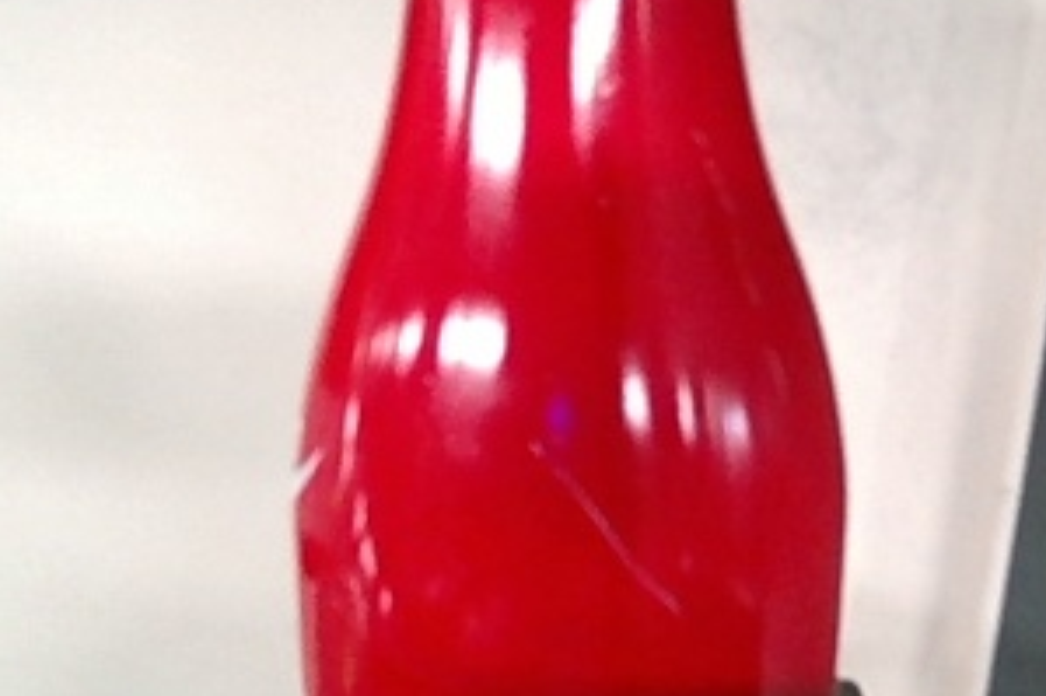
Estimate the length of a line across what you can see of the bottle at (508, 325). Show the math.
True span ≈ 4.1 cm
Edges: (327, 325), (816, 325)
Apparent span = 816 - 327 = 489 px
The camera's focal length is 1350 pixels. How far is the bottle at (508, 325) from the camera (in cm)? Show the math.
Distance from the camera = focal length × true span / apparent span = 1350 × 4.1 / 489 = 11.3 cm
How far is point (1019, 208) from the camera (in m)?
0.241
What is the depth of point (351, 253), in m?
0.114
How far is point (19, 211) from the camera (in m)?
0.275
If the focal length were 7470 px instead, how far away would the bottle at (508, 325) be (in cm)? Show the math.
Distance from the camera = focal length × true span / apparent span = 7470 × 4.1 / 489 = 62.6 cm
